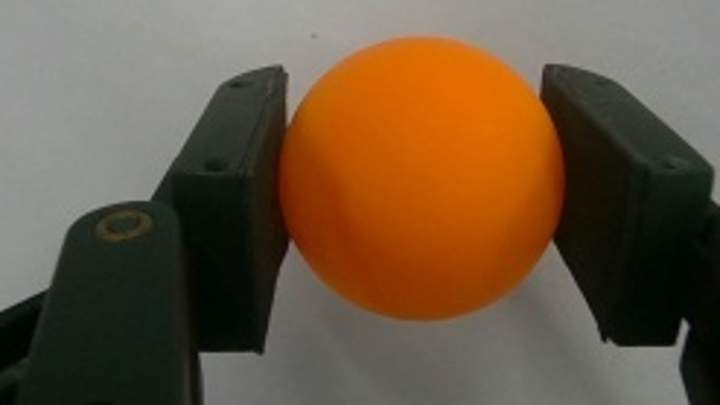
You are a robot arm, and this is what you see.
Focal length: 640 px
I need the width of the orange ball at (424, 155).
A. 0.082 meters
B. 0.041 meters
B
